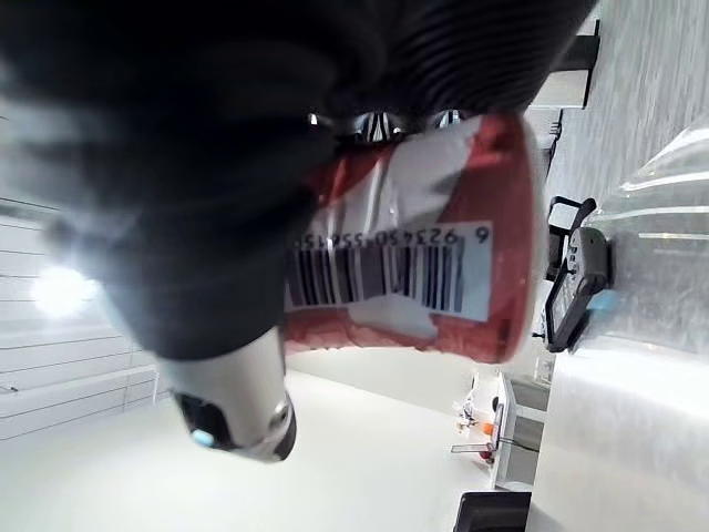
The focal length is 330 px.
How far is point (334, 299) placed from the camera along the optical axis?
8.4 centimetres

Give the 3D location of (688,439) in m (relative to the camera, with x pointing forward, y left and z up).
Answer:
(0.195, -0.203, -0.096)

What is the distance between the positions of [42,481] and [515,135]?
88.29 inches

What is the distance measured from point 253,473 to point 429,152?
6.933 ft

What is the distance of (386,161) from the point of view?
0.265ft

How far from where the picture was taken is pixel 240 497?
1639mm

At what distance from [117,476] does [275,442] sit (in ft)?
6.902

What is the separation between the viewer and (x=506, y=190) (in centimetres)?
7.0

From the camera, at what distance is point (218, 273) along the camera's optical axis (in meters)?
0.060

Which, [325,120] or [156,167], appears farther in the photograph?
[325,120]

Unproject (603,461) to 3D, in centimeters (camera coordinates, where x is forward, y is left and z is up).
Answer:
(31.2, -24.0, -17.1)

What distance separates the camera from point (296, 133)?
0.180 ft

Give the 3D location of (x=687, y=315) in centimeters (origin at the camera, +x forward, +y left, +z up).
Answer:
(21.3, -21.9, -2.4)

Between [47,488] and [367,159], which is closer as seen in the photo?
[367,159]

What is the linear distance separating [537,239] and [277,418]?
75 millimetres

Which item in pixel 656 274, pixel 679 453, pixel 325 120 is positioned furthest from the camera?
pixel 656 274

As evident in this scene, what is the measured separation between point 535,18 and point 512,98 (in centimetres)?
1.6

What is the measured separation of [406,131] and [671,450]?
27.0 cm

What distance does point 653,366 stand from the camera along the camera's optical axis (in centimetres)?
24.7

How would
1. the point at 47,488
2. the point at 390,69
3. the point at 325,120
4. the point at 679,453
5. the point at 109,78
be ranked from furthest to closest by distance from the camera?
1. the point at 47,488
2. the point at 679,453
3. the point at 325,120
4. the point at 390,69
5. the point at 109,78

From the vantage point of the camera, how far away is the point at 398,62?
0.229 feet

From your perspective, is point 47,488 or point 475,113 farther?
point 47,488

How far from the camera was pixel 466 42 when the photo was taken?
6.6 centimetres
